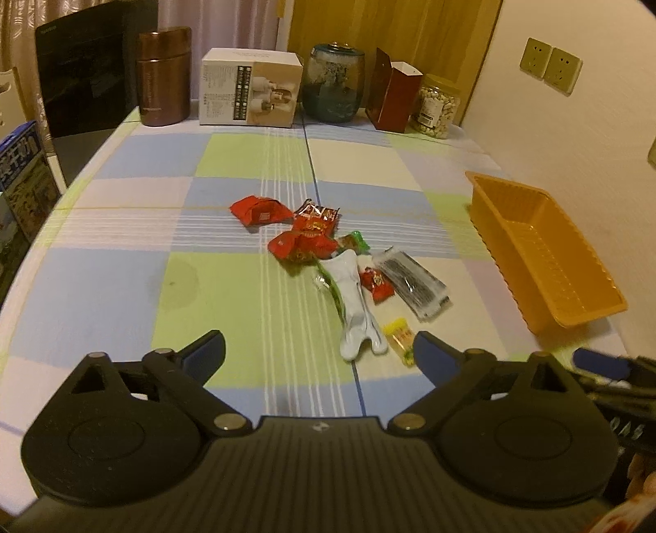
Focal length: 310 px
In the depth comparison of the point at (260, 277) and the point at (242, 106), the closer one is the point at (260, 277).
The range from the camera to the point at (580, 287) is 0.356 m.
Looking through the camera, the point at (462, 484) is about 0.040 m away.
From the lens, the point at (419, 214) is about 0.428 m away.
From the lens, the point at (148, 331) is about 0.242 m away.
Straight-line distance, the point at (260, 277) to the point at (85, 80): 0.804 m.
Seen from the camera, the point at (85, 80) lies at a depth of 0.542 m.
